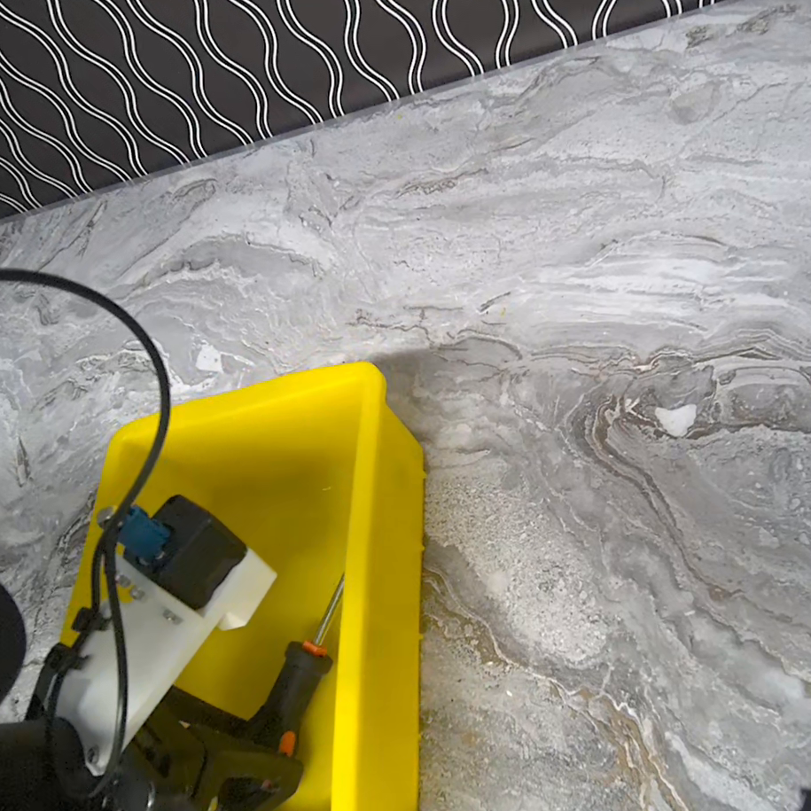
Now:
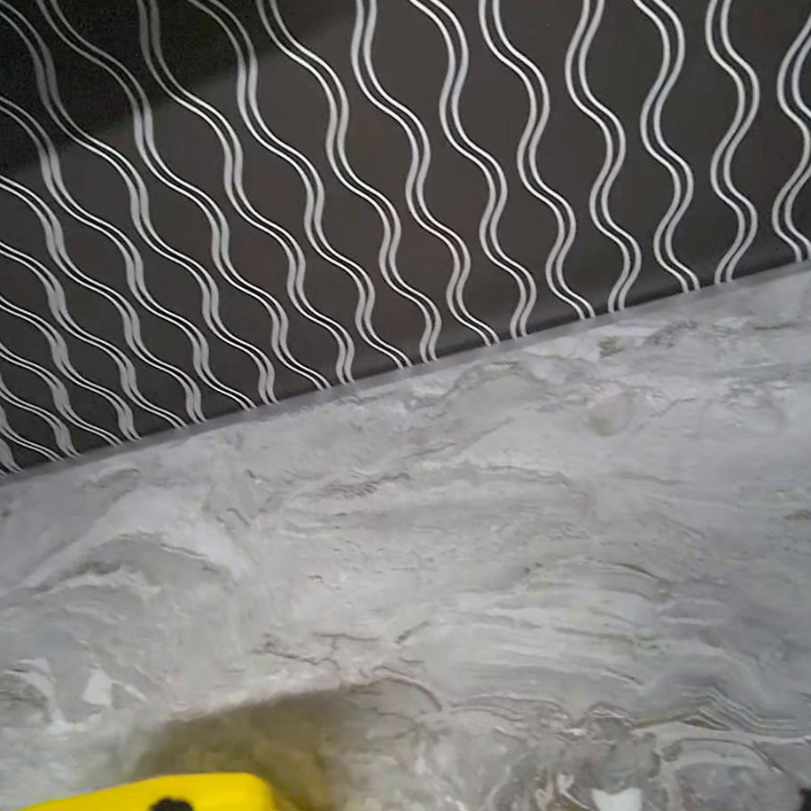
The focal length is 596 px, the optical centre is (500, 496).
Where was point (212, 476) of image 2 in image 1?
[289, 181]
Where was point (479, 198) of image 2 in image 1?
out of view
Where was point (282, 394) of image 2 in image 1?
[350, 107]
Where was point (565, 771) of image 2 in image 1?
[632, 396]
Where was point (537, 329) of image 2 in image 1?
[619, 29]
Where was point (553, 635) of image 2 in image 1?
[625, 297]
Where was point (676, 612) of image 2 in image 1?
[742, 273]
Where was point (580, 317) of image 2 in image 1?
[666, 13]
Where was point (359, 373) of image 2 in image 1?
[429, 83]
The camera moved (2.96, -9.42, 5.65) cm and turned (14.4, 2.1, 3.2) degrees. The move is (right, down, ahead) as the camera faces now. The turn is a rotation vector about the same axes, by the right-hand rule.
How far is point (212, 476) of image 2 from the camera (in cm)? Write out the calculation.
Match in image 1: (289, 181)
Lens distortion: small, but non-square pixels can throw off triangulation
Depth ≈ 50.2 cm
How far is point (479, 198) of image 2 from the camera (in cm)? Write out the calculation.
Match in image 1: out of view, so can't triangulate
Depth ≈ 41.9 cm
